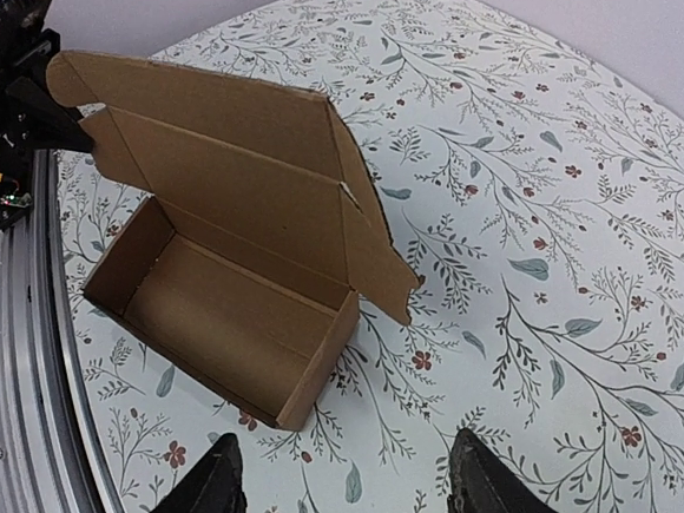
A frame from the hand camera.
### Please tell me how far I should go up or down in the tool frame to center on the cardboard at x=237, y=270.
Down: 6.2 cm.

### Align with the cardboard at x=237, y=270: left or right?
Left.

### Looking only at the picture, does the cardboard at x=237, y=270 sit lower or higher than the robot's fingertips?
Higher.

